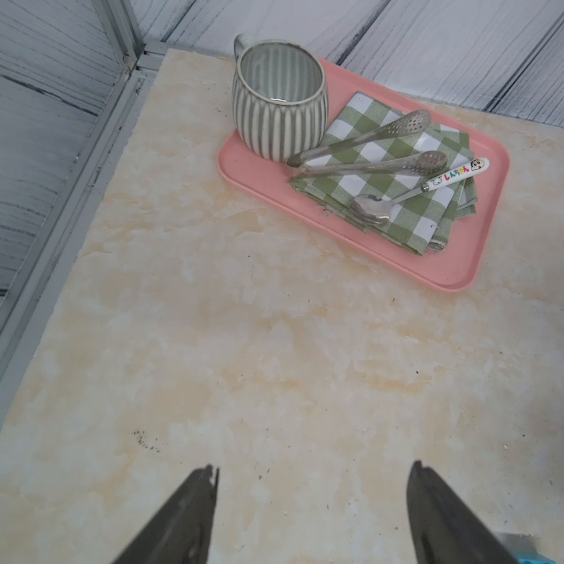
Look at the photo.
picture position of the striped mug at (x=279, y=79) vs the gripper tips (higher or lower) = higher
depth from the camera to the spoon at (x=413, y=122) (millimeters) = 367
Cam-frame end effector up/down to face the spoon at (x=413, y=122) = up
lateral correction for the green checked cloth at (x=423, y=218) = right
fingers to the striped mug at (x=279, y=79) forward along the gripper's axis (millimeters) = 348
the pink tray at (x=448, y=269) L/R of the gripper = right
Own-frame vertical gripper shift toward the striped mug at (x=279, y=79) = up
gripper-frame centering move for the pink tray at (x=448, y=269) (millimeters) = right by 155 / down by 39
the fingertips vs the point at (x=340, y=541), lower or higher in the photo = higher
